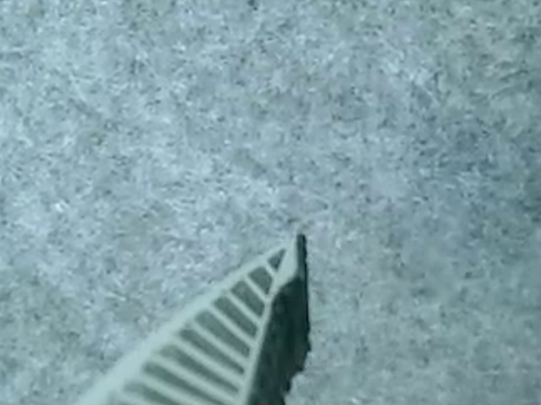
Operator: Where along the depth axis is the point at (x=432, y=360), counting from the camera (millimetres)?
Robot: ~177 millimetres
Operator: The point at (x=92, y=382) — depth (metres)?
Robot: ~0.20 metres
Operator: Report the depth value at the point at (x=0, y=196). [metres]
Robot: ~0.19 metres
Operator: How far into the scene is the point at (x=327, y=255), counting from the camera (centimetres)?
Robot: ~18 centimetres
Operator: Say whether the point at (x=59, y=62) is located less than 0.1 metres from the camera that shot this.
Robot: no
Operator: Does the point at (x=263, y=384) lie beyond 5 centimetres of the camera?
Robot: yes
